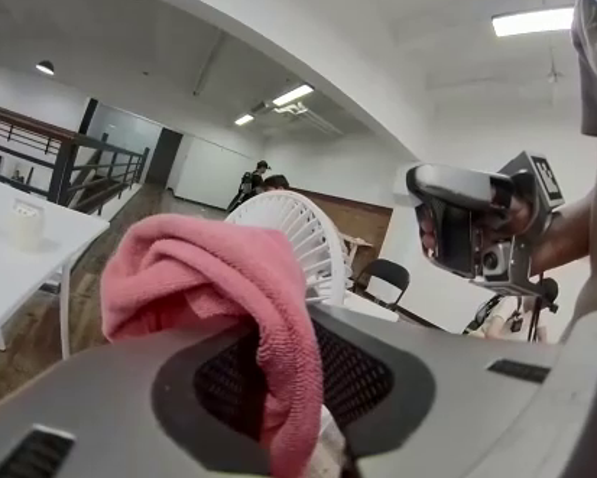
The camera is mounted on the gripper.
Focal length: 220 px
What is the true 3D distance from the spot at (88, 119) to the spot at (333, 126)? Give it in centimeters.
674.0 centimeters
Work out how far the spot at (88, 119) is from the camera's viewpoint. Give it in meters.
3.906 meters
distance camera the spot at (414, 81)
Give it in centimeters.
215.1 centimeters
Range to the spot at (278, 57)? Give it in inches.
52.6 inches
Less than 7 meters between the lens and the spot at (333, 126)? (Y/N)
Y
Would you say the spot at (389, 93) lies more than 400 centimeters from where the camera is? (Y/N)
N
